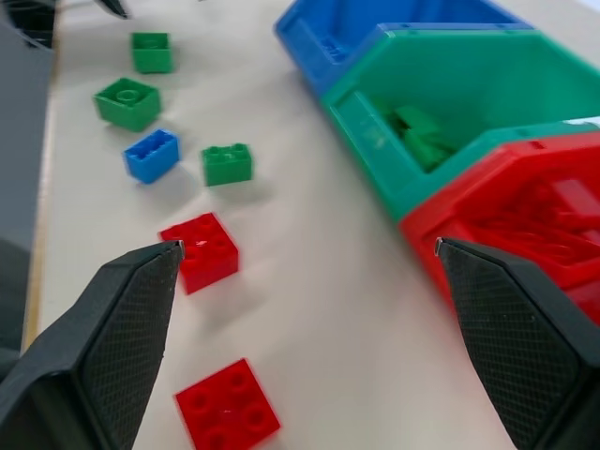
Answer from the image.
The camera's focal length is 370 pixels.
Q1. Would lifting the small blue block near (151, 157) straight up in the picture leave it on the right side of the image? Answer in JSON.
A1. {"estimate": "no"}

Q2. If the small blue block near (151, 157) were shoved to the right across the picture, would it head toward the middle or the edge? Answer in JSON.
A2. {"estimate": "the middle"}

